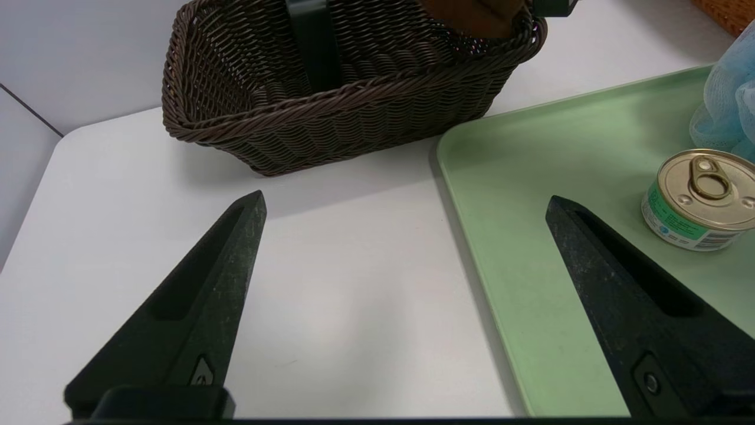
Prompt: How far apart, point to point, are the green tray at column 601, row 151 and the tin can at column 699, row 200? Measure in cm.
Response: approx 9.1 cm

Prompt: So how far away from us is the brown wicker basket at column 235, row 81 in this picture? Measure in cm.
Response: Estimated at 40.5 cm.

